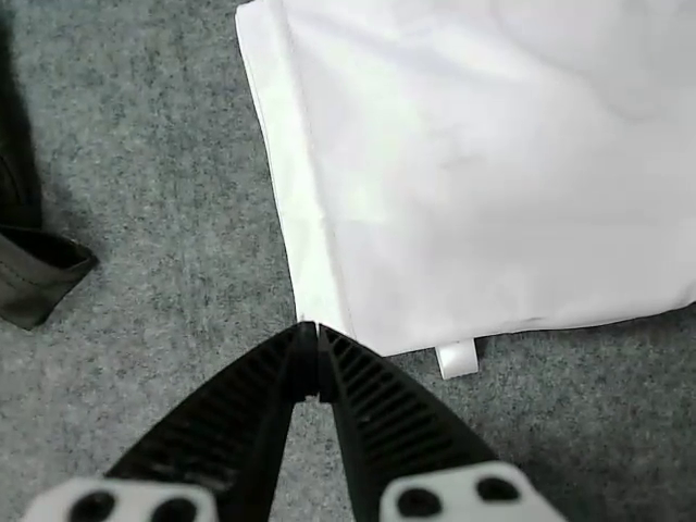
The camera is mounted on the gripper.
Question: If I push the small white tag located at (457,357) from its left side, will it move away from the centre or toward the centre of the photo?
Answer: away from the centre

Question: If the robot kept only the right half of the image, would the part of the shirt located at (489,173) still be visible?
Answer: yes

